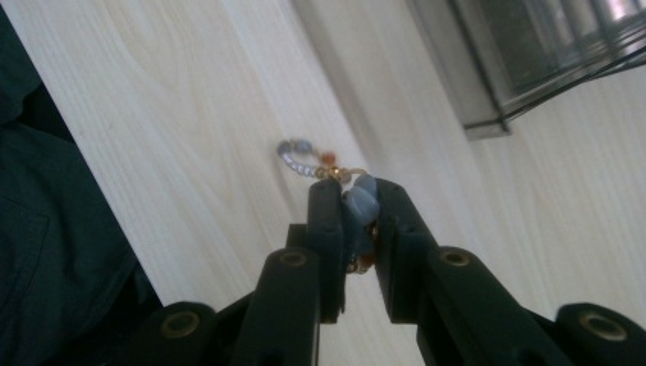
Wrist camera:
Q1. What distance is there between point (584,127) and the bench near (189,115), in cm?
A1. 26.9

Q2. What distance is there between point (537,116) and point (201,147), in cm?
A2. 22.5

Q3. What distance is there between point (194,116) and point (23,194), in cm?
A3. 16.7

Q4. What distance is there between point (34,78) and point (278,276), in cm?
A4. 29.5

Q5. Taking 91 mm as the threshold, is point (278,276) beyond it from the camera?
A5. nope

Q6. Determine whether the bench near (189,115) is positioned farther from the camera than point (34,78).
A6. nope

